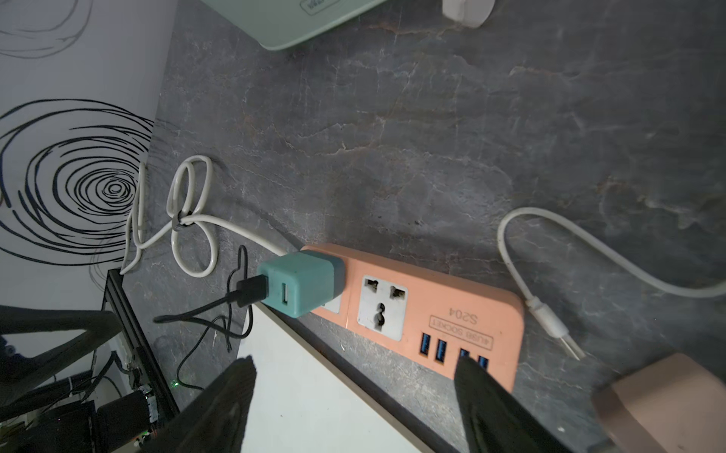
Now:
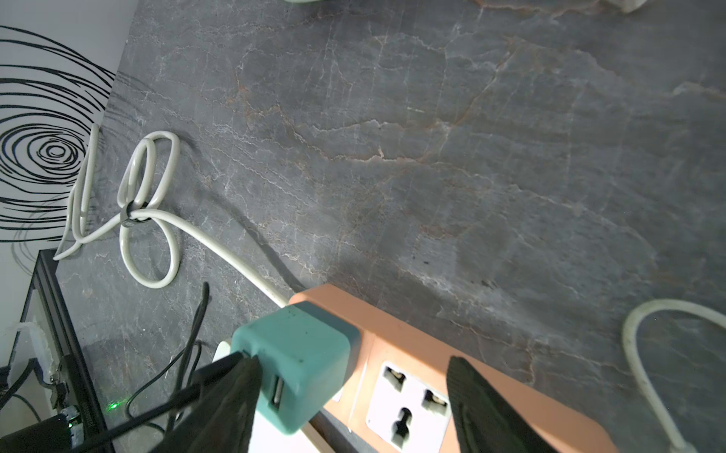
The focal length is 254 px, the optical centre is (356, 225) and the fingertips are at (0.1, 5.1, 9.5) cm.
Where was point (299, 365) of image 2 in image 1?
[295, 275]
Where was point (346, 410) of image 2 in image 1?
[344, 317]
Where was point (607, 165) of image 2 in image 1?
[478, 128]
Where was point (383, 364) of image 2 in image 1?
[363, 278]
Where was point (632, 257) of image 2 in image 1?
[499, 185]
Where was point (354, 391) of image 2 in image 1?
[347, 302]
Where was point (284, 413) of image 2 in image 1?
[290, 304]
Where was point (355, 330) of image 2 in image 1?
[339, 259]
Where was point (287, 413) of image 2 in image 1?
[292, 304]
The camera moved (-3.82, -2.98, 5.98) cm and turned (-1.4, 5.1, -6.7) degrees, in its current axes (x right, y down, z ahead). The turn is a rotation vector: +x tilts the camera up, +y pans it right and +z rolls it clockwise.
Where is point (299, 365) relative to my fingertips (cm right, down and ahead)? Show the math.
Match in image 1: (295, 275)
Lens distortion: small
Without the rotation = (295, 275) rotated by (1.4, -5.1, 6.7) degrees = (266, 261)
Disparity in y = 261 - 365 = -104 px
Pixels from centre = 261 - 225 = 36 px
Depth = (focal length * move down - pixels from centre * move ahead) / disparity = (254 * (-2.98) - 36 * 5.98) / (-104) = (-756.92 - 215.28) / (-104) = -972.2 / (-104) = 9.3 cm
Right of the camera ≈ -2.1 cm
Down from the camera ≈ 4.8 cm
Offset = (right, down, depth) - fingertips = (-2.1, 4.8, 9.3) - (0.1, 5.1, 9.5) = (-2.2, -0.3, -0.2) cm
Is that point where the fingertips would close? maybe
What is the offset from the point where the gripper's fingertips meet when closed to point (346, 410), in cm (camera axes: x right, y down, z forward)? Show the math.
Match in image 1: (344, 317)
Lens distortion: small
Without the rotation = (344, 317) rotated by (1.4, -5.1, 6.7) degrees = (311, 308)
Disparity in y = 308 - 410 = -102 px
Pixels from centre = 308 - 225 = 83 px
Depth = (focal length * move down - pixels from centre * move ahead) / disparity = (254 * (-2.98) - 83 * 5.98) / (-102) = (-756.92 - 496.34) / (-102) = -1253.26 / (-102) = 12.3 cm
Right of the camera ≈ -0.5 cm
Down from the camera ≈ 8.4 cm
Offset = (right, down, depth) - fingertips = (-0.5, 8.4, 12.3) - (0.1, 5.1, 9.5) = (-0.6, 3.3, 2.8) cm
Is that point where the fingertips would close? no
